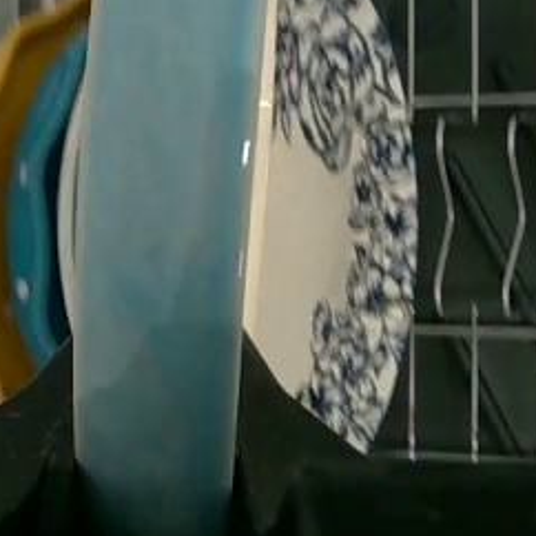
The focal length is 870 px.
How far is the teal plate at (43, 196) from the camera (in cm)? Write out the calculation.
Actual size ≈ 10.1 cm
Opposite edges: (32, 355), (51, 63)
Size in the image = √((51 - 32)² + (355 - 63)²) = 293 px
Depth = focal length × actual size / size in the image = 870 × 10.1 / 293 = 30.0 cm
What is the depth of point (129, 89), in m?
0.076
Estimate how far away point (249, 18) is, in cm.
7.4
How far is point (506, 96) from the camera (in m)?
0.429
